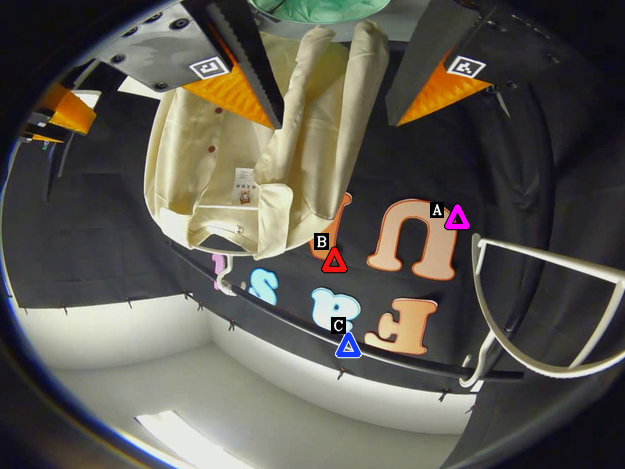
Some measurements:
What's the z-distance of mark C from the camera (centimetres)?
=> 26.5 centimetres
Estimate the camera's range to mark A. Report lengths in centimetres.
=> 68.2 centimetres
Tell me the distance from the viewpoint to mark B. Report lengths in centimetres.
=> 90.3 centimetres
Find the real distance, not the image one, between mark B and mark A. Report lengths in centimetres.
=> 51.6 centimetres
